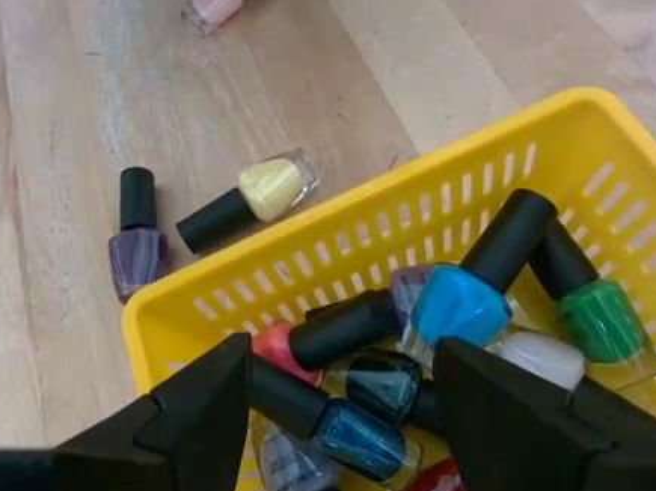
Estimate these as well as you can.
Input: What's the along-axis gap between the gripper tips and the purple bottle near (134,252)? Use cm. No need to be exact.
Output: 10cm.
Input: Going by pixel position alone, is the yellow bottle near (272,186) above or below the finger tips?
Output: Above.
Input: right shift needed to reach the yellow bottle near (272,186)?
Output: Nope.
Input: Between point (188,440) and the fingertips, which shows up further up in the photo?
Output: The fingertips.
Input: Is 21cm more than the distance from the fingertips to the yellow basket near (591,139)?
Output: Yep.
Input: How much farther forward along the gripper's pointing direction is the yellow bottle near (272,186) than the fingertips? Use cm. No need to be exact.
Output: 10cm.
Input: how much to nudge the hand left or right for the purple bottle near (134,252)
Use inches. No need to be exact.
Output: Left by 3in.
